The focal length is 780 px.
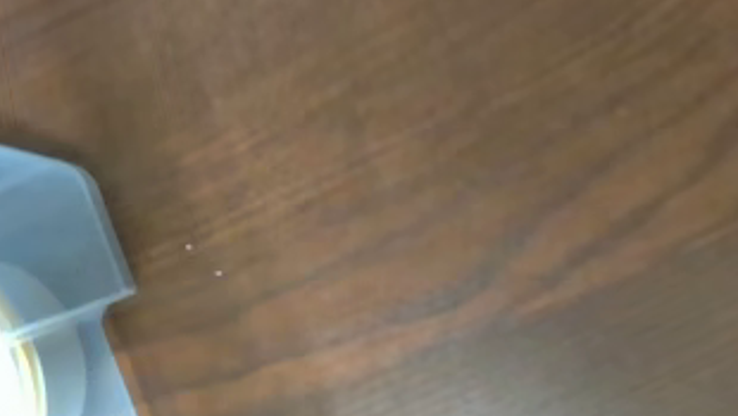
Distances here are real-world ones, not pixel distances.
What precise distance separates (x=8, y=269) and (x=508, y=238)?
199 mm

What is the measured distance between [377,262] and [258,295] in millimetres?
55

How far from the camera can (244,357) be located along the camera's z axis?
340 mm

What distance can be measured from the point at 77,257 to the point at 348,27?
0.504ft

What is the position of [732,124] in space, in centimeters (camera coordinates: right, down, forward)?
(14.1, -3.2, 28.8)

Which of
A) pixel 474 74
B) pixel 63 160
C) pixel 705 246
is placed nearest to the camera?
pixel 705 246

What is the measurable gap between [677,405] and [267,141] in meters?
0.20

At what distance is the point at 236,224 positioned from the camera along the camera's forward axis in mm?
341

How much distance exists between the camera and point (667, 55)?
0.966 ft

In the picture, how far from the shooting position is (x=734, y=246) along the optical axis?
0.942ft

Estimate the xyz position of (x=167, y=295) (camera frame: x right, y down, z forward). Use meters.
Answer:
(-0.087, 0.039, 0.350)

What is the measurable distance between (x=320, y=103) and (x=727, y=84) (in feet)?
0.54

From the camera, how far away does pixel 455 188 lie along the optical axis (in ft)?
1.04

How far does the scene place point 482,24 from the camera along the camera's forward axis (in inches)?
12.36

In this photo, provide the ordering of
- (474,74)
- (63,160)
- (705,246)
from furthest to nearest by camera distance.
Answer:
(63,160)
(474,74)
(705,246)

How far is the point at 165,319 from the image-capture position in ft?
1.15

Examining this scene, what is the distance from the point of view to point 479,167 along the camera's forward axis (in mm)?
314

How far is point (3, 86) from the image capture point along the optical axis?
371mm

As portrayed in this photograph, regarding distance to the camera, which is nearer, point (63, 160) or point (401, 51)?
point (401, 51)

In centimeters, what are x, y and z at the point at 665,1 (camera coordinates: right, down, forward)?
(11.6, -8.1, 29.5)

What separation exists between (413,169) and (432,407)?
0.326ft

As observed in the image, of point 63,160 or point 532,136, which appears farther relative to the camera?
point 63,160
